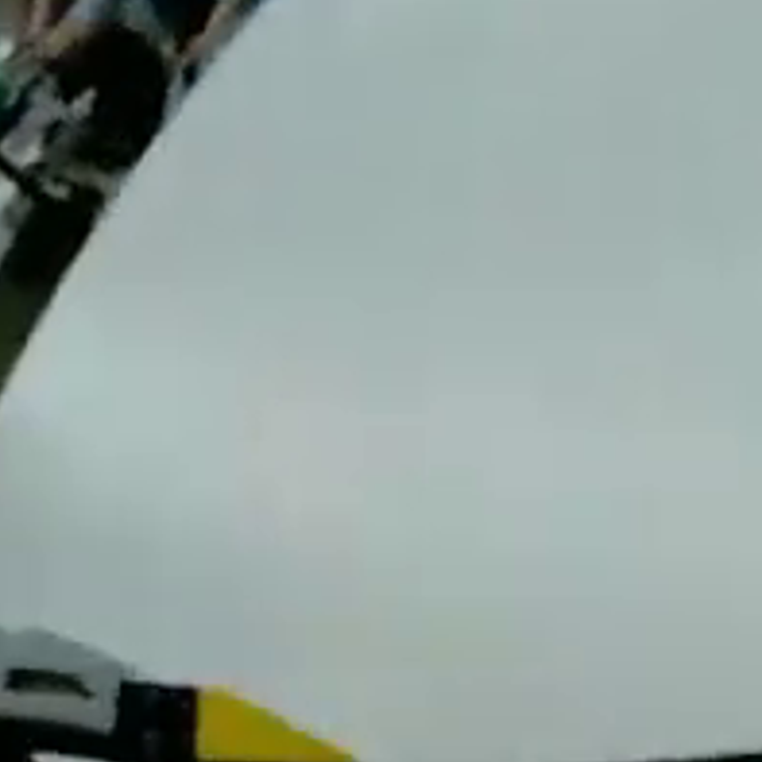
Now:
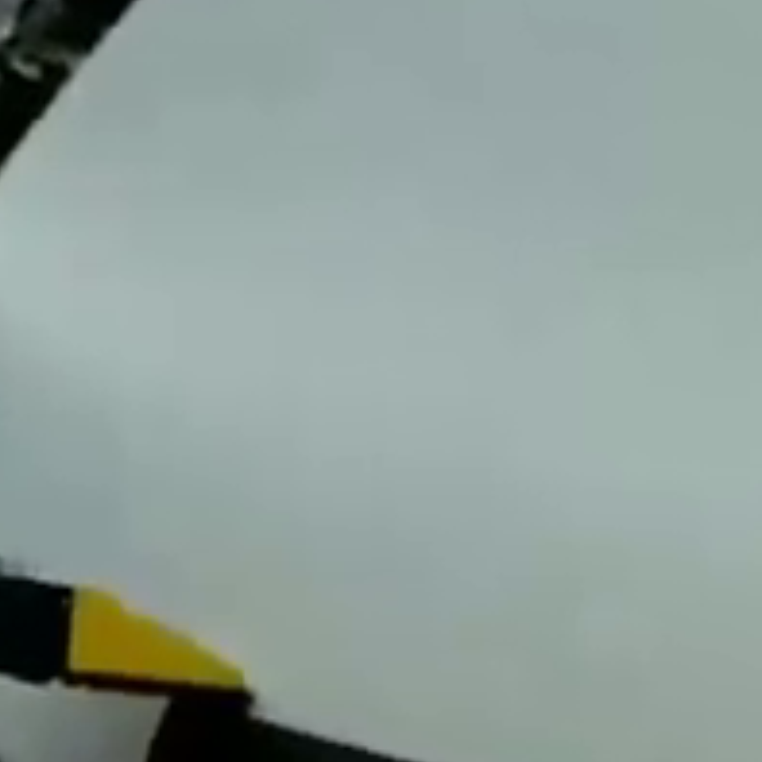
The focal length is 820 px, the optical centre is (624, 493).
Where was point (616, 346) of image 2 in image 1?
[648, 417]
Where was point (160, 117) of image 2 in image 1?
[204, 236]
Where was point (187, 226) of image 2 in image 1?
[245, 338]
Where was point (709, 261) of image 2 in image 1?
[721, 331]
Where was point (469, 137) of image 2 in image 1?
[498, 237]
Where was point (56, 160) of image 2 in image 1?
[105, 281]
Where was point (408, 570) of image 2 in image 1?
[483, 632]
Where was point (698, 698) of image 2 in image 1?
[744, 715]
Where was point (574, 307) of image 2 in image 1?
[607, 386]
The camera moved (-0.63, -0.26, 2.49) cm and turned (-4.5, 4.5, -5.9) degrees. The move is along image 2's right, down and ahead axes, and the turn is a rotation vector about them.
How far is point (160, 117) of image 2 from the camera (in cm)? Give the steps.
In image 1: (204, 236)
Lens distortion: too large to triangulate
Estimated depth ≈ 41.0 cm
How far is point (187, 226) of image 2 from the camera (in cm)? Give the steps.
In image 1: (245, 338)
Lens distortion: too large to triangulate
Estimated depth ≈ 32.1 cm
